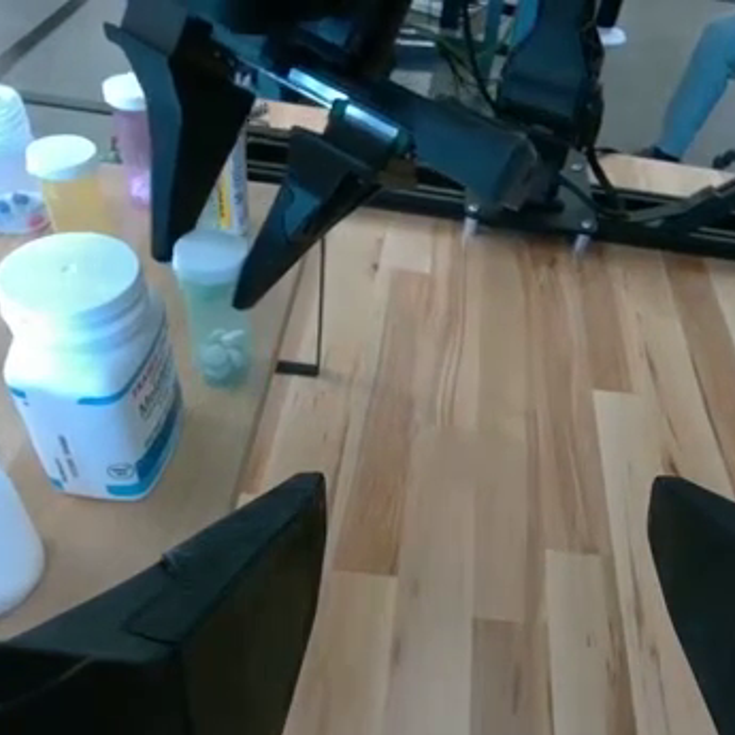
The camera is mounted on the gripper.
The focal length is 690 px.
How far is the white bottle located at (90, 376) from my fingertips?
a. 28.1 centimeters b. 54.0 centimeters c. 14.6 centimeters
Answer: c
